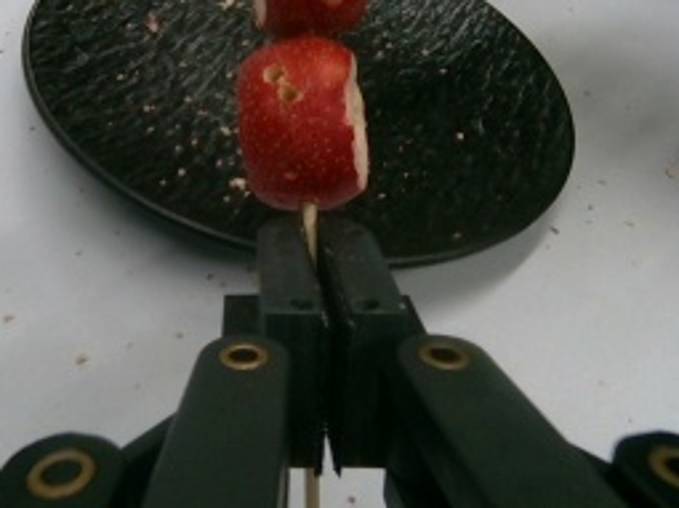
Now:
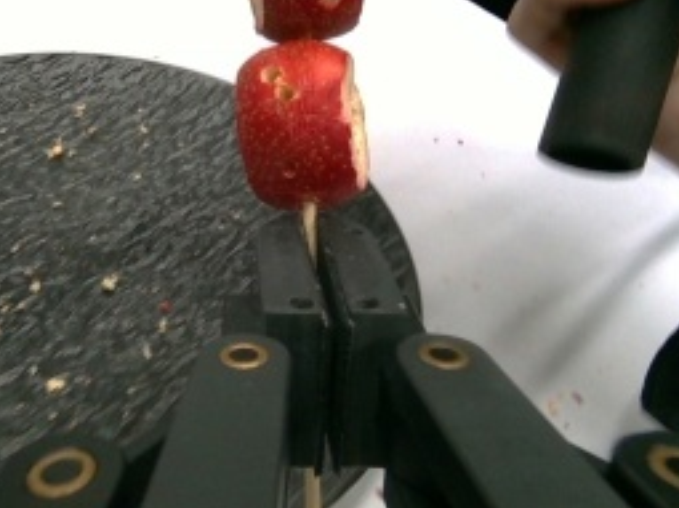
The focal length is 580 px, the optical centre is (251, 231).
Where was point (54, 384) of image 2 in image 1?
hidden
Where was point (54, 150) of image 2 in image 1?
[227, 2]
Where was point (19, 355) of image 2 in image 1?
hidden
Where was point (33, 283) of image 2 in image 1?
hidden
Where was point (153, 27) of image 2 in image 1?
out of view
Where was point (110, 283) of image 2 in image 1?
hidden
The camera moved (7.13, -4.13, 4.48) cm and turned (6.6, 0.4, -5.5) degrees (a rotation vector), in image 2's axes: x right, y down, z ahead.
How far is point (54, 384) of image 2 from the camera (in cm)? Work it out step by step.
In image 1: hidden, so can't triangulate
Depth by eye ≈ 15.7 cm
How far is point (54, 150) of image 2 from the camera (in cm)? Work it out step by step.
In image 1: (227, 2)
Lens distortion: small
Corrected for the turn = (227, 2) rotated by (-6.6, -0.4, 5.5) degrees = (242, 75)
Parallax in x = 242 - 54 = 188 px
Pixels from centre = 242 - 251 = -9 px
Depth = (focal length · move right - pixels from centre · move ahead) / parallax = (580 · 7.13 - (-9) · 4.48) / 188 = (4135.4 - (-40.32)) / 188 = 4175.72 / 188 = 22.2 cm
